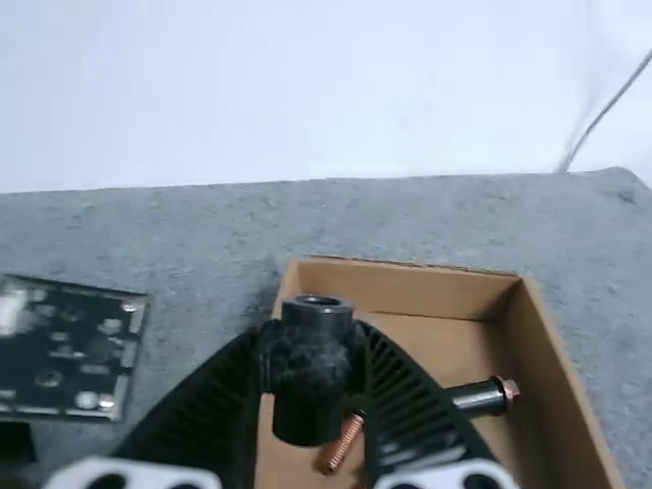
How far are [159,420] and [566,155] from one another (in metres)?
0.538

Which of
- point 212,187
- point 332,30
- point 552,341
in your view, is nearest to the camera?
point 552,341

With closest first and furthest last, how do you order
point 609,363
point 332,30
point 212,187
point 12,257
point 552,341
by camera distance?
point 552,341 → point 609,363 → point 12,257 → point 332,30 → point 212,187

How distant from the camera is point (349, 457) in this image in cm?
21.5

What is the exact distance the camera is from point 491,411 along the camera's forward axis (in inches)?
9.21

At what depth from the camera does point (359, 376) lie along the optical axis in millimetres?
114

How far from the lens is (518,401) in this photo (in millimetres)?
244

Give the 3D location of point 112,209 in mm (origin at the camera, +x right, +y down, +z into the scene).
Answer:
(-196, -31, 401)

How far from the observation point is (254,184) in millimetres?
455

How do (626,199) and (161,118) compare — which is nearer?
(161,118)

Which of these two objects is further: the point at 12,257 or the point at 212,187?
the point at 212,187

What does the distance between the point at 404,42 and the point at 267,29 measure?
0.124m

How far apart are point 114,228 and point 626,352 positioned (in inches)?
14.94

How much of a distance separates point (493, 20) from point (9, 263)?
44.8cm

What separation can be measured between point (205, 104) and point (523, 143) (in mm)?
332

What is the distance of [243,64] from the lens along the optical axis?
0.403 metres

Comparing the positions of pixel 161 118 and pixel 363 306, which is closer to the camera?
pixel 363 306

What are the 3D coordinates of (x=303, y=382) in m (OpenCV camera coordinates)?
(-0.008, 0.032, 0.108)

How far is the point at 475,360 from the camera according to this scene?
0.894 ft

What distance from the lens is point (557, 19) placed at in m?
0.435

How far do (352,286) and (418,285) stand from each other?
4.1 cm

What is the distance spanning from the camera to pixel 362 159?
18.61 inches

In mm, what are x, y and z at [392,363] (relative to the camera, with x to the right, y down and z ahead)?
(13, 28, 109)
